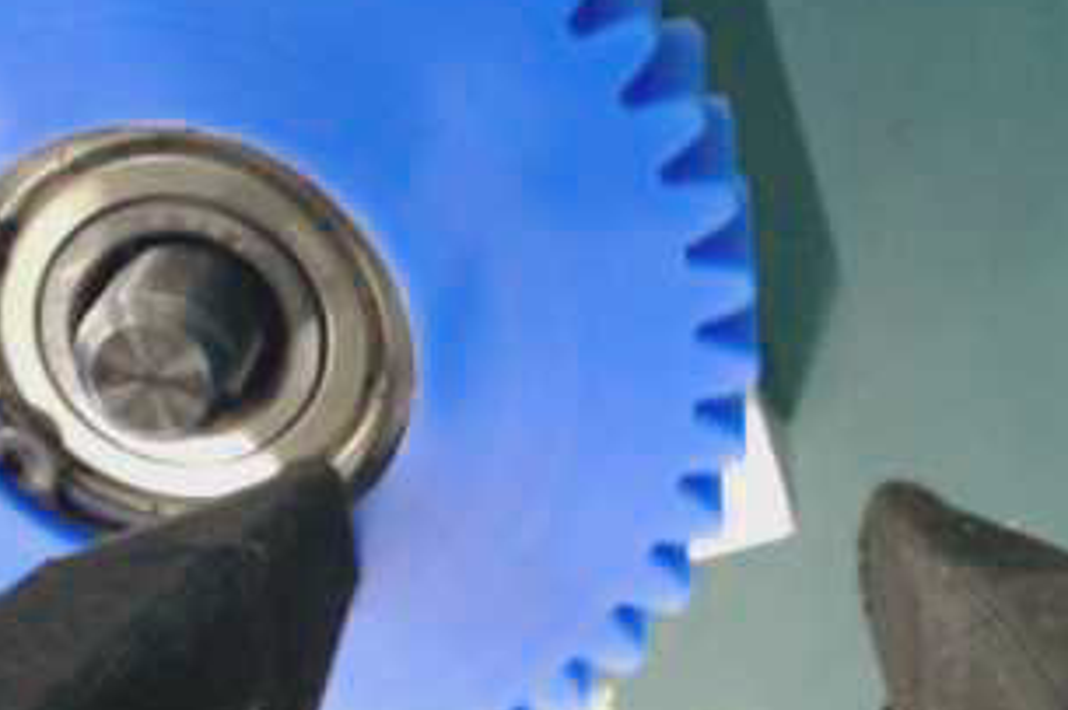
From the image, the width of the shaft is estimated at 14 millimetres.
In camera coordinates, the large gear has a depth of 161 millimetres.
